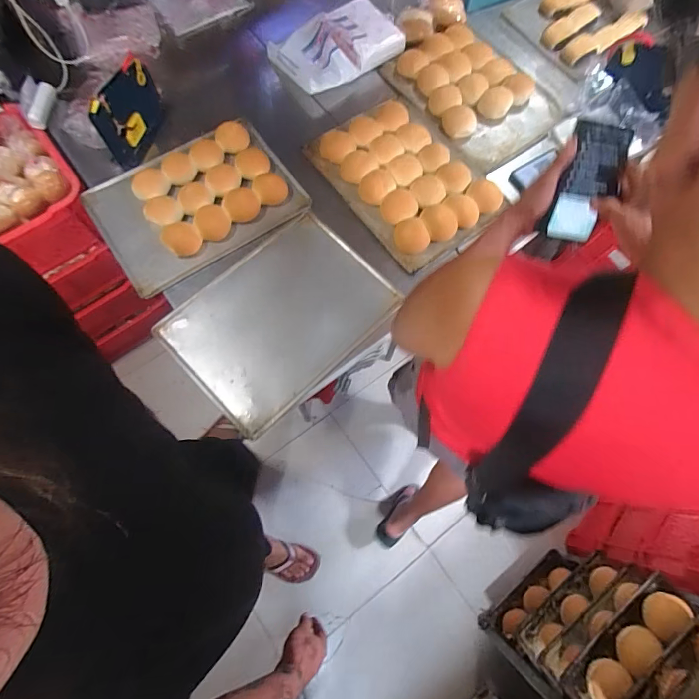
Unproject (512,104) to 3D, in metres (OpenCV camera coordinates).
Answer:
(0.437, -0.658, 1.043)

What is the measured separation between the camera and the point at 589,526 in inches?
53.40

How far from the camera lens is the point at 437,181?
0.93 m

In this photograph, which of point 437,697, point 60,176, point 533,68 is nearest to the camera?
point 60,176

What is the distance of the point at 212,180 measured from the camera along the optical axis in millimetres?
954

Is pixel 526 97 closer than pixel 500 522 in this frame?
No

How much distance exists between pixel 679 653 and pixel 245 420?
92.3 cm

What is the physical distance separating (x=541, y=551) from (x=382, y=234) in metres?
1.18

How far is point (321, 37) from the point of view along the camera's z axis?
104.7 centimetres

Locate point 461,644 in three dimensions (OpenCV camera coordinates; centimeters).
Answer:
(36.3, 95.6, 126.0)

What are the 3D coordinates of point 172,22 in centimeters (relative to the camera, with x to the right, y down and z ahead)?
(-51.7, -95.4, 113.5)

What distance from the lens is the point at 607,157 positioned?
21.55 inches

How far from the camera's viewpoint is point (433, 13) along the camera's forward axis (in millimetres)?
1099

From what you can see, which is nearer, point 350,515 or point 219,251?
point 219,251

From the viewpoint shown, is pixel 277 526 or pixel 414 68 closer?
pixel 414 68

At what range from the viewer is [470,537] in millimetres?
1384

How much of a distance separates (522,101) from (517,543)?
1380 millimetres

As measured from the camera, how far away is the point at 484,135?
3.377 ft

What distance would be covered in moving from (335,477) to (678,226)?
4.397 ft

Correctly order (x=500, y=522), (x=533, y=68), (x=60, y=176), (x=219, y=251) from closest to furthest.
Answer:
(x=500, y=522) → (x=219, y=251) → (x=60, y=176) → (x=533, y=68)

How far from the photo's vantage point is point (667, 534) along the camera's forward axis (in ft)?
3.45

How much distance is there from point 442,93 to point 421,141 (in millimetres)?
183

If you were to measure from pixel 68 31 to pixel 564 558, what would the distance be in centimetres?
218.3
